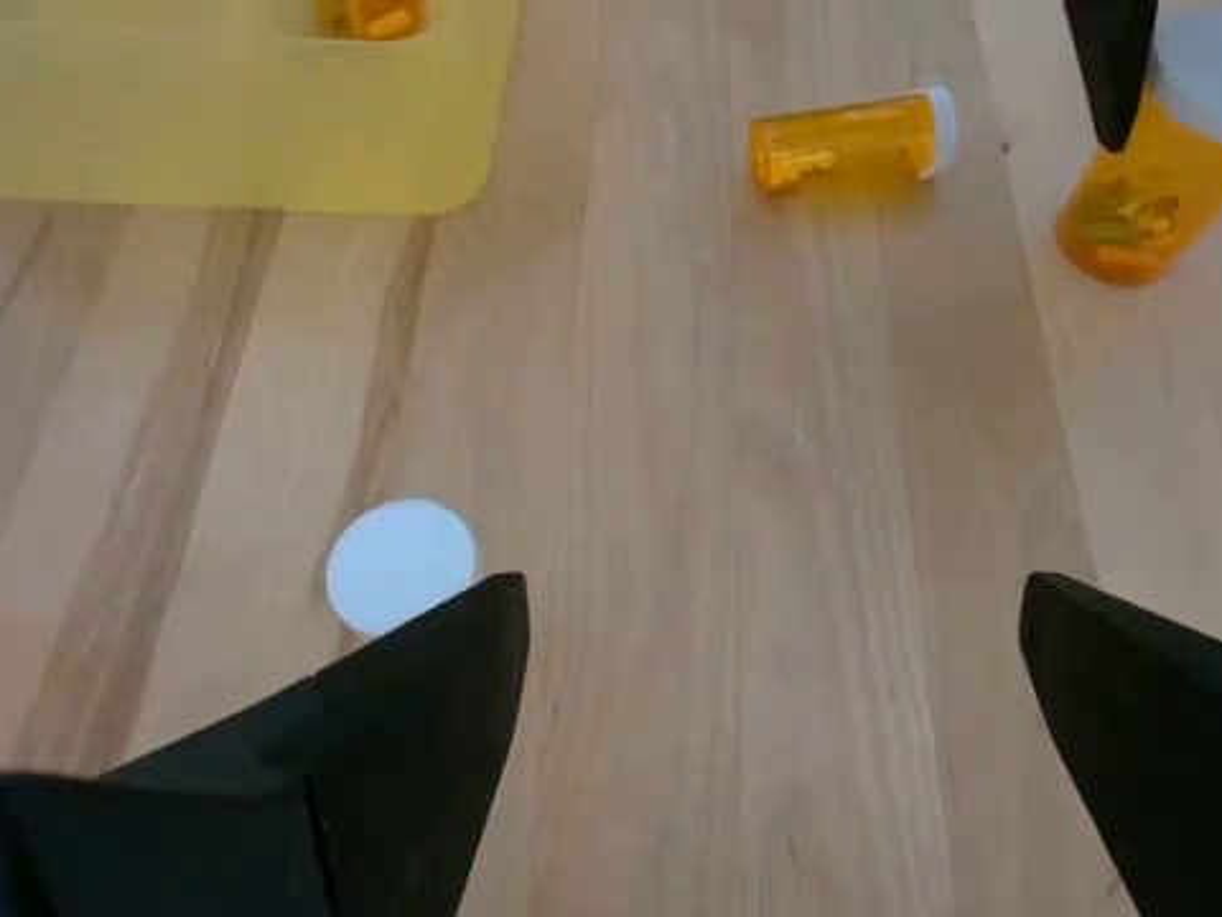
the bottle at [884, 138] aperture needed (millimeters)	22
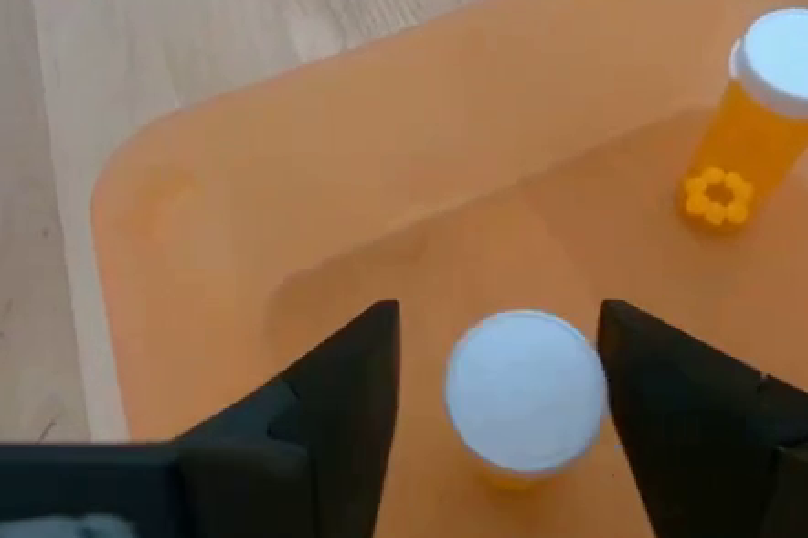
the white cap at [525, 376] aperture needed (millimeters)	24
